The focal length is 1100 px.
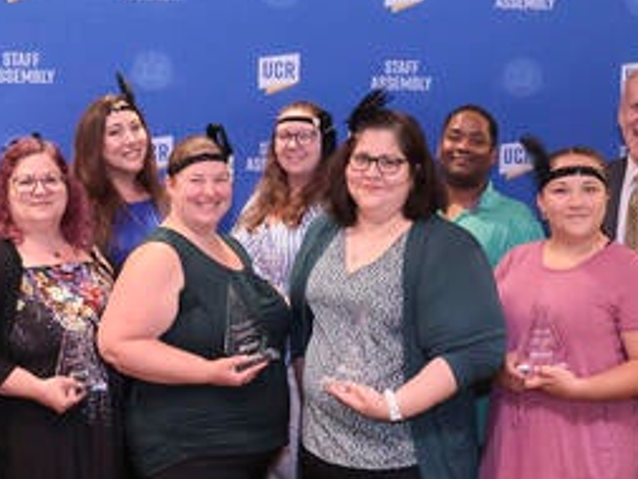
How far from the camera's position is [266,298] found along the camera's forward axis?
2.88m

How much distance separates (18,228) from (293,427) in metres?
1.19

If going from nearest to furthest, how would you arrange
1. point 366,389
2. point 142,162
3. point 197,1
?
1. point 366,389
2. point 142,162
3. point 197,1

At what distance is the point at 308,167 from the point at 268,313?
2.62ft

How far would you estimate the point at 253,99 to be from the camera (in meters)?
4.12

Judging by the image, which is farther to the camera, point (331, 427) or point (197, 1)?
point (197, 1)

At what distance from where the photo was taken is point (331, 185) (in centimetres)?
287

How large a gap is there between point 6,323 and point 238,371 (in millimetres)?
620

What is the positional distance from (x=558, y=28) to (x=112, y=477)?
8.17ft

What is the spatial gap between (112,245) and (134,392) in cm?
64

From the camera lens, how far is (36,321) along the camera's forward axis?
2.79 metres

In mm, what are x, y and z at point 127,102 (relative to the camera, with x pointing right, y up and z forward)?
(-594, 422, 3417)

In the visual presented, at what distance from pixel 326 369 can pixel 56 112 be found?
66.7 inches

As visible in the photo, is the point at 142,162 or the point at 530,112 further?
the point at 530,112

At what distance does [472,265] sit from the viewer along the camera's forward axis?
2729 mm

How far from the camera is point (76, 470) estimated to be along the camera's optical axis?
2.84 meters

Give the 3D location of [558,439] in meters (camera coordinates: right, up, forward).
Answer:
(0.63, -0.53, 2.90)

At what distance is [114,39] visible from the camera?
3978mm

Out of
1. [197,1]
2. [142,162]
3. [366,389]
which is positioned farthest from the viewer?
[197,1]

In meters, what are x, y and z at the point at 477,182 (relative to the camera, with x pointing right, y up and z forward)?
(0.51, 0.18, 3.64)

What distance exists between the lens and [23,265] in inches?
112

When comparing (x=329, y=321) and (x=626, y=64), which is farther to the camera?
(x=626, y=64)

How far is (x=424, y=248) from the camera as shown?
8.93 ft
